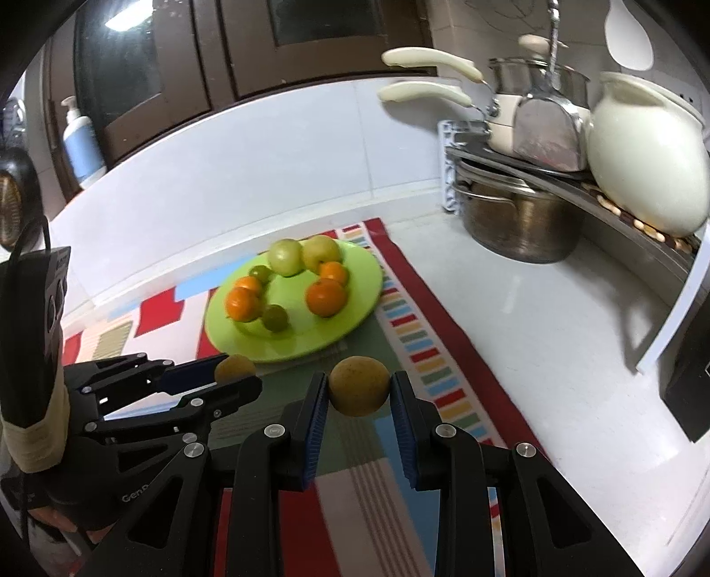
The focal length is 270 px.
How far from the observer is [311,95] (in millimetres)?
299

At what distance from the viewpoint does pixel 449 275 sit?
0.323 meters

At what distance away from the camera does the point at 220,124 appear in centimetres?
28.5

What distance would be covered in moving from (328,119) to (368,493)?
0.437 meters

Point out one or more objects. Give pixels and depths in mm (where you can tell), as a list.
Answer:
- soap bottle (80,142)
- metal rack (568,191): 195 mm
- white ceramic pot (644,151)
- lime-green plate (364,289): 297 mm
- steel pot (519,222): 287 mm

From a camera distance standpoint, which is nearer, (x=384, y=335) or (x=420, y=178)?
(x=384, y=335)

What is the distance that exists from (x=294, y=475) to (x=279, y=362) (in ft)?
0.674

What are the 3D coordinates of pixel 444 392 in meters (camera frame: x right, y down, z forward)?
(0.070, 0.071, 0.208)

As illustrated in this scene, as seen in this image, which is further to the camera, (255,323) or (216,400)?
(255,323)

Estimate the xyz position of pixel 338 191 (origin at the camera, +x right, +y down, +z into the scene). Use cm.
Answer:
(-3.2, -17.9, 40.6)

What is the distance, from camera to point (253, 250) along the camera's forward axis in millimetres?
405

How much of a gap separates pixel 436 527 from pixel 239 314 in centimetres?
27.6

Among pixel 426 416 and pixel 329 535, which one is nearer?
pixel 426 416

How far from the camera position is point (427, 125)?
367 millimetres

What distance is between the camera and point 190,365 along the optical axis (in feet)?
0.492

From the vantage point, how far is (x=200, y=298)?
368 mm

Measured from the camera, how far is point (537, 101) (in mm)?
182

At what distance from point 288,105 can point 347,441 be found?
0.408 meters
